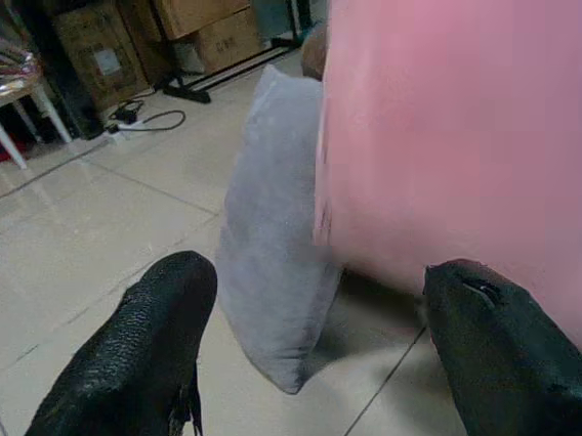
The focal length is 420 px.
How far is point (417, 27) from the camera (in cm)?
25.7
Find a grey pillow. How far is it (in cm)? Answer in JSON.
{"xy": [272, 230], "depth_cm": 51.4}
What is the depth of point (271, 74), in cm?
58.3
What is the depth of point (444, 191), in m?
0.266
